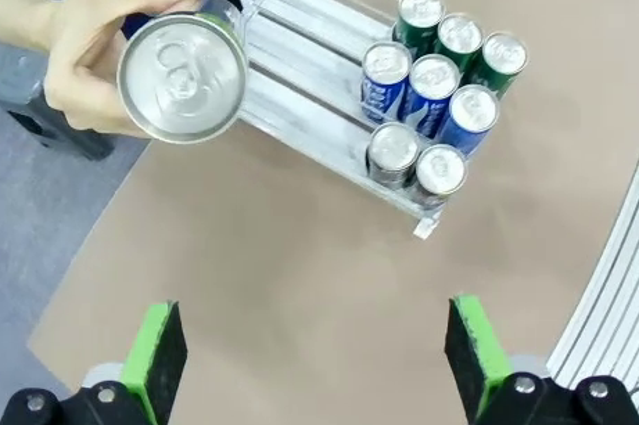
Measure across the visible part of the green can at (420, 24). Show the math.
True span ≈ 4.4 cm
Endpoints: (398, 17), (436, 29)
Span in the image = √((436 − 398)² + (29 − 17)²) = 40 px
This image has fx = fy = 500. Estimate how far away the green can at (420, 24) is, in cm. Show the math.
Depth = focal length × true span / span in the image = 500 × 4.4 / 40 = 55.0 cm
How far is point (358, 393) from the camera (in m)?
0.56
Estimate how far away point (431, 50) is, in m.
0.57
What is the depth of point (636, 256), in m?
0.69
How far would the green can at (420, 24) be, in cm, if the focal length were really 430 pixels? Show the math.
Depth = focal length × true span / span in the image = 430 × 4.4 / 40 = 47.3 cm
